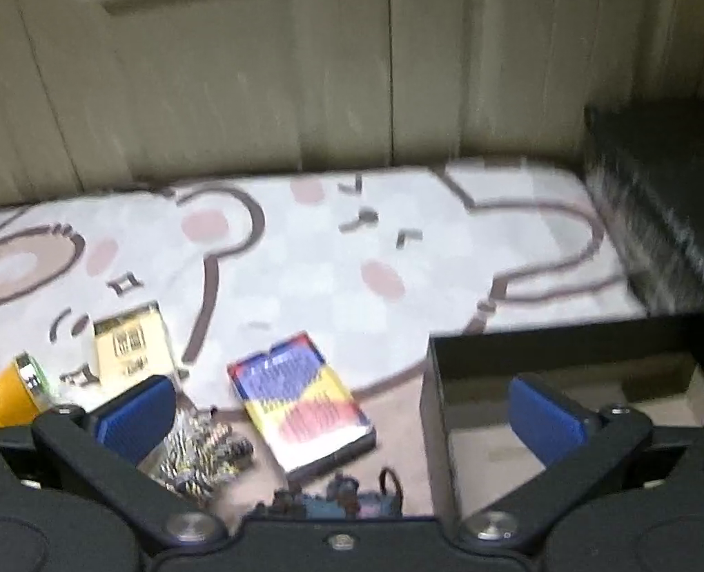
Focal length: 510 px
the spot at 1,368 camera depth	34.9 centimetres
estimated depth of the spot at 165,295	40.0 centimetres
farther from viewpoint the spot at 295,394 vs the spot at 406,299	the spot at 406,299
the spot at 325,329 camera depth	36.9 centimetres
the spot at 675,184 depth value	35.1 centimetres
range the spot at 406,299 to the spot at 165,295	19.3 centimetres
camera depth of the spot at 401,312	37.8 centimetres
